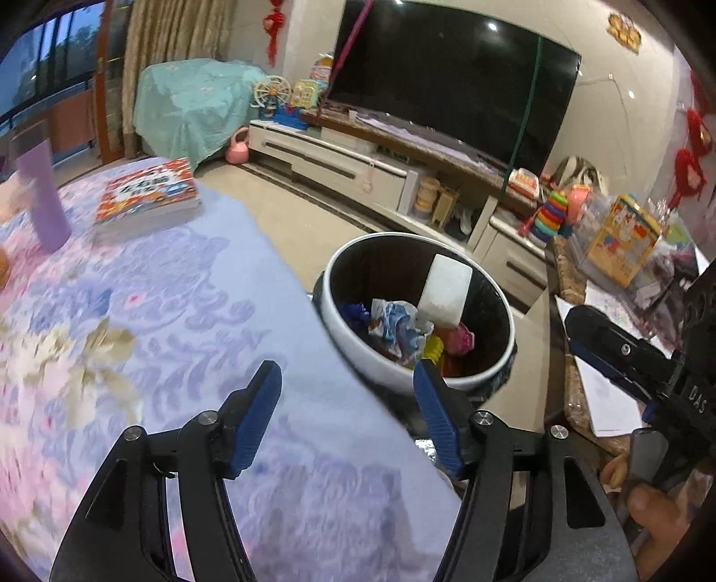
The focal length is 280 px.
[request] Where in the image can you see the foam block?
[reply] <445, 291>
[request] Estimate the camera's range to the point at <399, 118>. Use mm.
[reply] roughly 1139 mm
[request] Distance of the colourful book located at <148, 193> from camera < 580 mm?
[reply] yes
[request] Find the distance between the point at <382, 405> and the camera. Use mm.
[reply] roughly 197 mm
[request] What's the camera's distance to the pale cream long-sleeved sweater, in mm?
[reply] I don't see the pale cream long-sleeved sweater anywhere in the frame.
